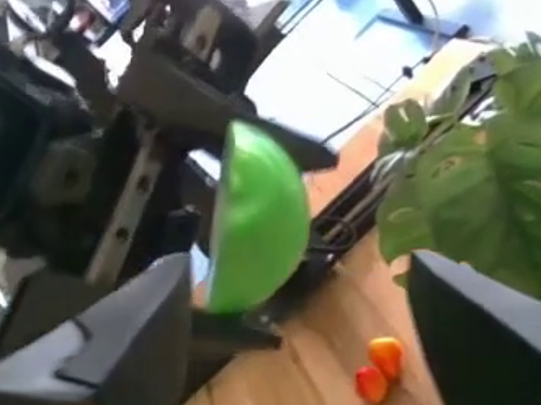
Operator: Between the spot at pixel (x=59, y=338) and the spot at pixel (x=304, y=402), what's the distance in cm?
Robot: 52.6
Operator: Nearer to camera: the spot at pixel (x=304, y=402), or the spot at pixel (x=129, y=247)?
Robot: spot at pixel (x=129, y=247)
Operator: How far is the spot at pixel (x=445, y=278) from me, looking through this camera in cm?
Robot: 9.0
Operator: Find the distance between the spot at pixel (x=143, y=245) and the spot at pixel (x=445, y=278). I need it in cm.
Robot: 13.0
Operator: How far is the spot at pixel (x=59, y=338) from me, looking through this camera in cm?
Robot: 6.7
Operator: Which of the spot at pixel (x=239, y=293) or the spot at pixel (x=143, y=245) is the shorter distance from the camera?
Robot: spot at pixel (x=239, y=293)
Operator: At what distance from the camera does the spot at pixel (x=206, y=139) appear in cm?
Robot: 17.9
